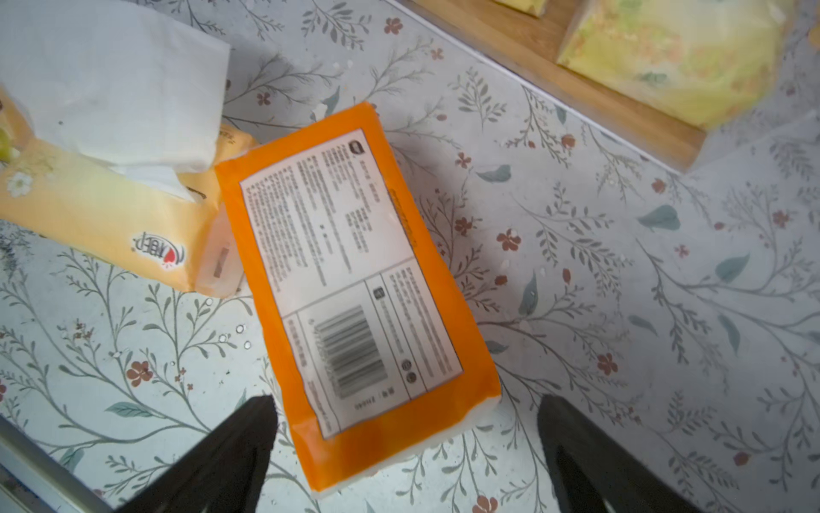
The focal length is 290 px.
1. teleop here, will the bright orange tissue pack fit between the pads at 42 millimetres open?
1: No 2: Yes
1
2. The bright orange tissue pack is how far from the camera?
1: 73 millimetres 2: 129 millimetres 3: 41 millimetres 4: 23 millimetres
2
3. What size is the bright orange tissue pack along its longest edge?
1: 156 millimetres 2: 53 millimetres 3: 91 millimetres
1
